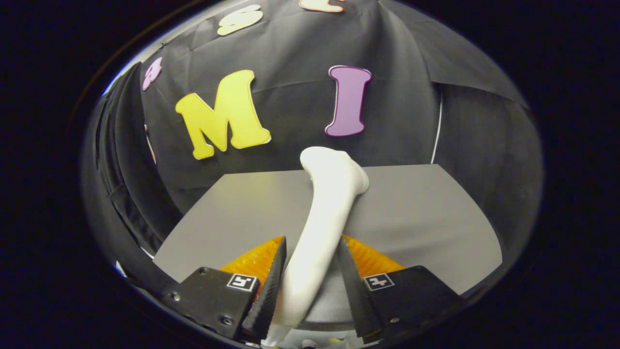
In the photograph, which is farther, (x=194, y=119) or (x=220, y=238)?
(x=194, y=119)

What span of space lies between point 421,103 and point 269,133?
21.44 inches

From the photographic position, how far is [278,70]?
358mm

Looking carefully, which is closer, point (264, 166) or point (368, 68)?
point (368, 68)

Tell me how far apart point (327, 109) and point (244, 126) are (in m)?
0.28

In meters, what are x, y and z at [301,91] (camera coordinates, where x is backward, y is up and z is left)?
(-0.412, 0.303, 0.040)

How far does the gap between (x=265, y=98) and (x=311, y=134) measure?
208 mm

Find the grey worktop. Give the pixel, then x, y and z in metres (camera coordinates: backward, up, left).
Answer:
[426, 218], at (-0.143, -0.056, -0.133)

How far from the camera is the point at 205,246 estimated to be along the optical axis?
0.14 meters

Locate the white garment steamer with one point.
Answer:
(323, 213)

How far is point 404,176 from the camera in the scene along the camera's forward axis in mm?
231

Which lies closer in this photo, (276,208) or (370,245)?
(370,245)

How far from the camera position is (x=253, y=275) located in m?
0.07

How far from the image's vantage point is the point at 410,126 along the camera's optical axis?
45.2 centimetres

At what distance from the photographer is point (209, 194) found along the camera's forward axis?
27.4cm

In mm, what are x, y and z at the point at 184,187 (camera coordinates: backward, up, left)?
(-562, -58, 636)

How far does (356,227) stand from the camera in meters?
0.16

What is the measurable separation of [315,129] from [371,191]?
1.186 ft

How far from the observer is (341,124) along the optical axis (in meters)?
0.50
